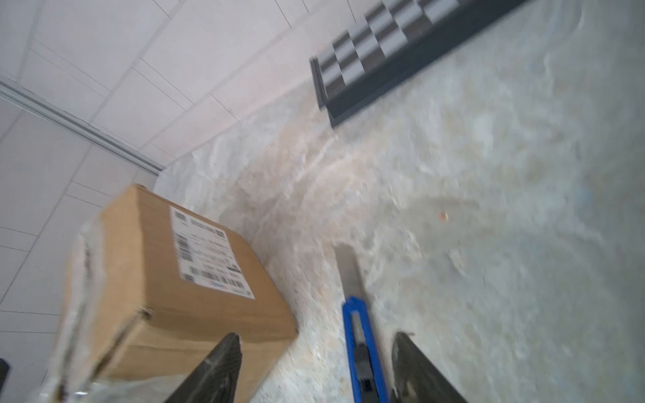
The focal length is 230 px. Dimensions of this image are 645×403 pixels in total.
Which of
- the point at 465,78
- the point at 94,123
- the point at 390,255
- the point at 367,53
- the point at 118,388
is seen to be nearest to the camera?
the point at 118,388

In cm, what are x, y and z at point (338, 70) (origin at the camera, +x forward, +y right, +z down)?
(32.1, 3.9, -19.5)

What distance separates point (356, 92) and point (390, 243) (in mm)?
197

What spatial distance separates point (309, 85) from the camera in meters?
0.423

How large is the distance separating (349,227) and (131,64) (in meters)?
0.560

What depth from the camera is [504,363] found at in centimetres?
15.3

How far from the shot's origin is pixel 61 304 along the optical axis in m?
0.564

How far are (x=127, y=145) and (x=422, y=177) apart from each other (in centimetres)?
84.4

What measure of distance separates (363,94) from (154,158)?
735mm

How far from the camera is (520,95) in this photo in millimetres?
210

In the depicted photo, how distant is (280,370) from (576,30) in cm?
41.3

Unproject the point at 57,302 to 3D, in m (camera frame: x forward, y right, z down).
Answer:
(0.560, -0.629, 0.194)

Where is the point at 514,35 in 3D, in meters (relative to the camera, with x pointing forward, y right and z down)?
(0.234, 0.210, -0.176)

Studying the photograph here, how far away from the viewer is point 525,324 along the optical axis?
154 mm

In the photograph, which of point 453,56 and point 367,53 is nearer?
point 453,56

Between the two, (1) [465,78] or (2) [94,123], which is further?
(2) [94,123]

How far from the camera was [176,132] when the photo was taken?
63.5 centimetres

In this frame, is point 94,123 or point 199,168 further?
point 94,123

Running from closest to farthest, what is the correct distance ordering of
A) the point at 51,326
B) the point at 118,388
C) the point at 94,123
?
the point at 118,388, the point at 51,326, the point at 94,123

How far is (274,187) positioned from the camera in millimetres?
368

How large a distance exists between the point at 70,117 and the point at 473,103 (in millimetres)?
905

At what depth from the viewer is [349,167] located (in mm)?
294

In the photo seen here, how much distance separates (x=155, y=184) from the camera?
777 millimetres
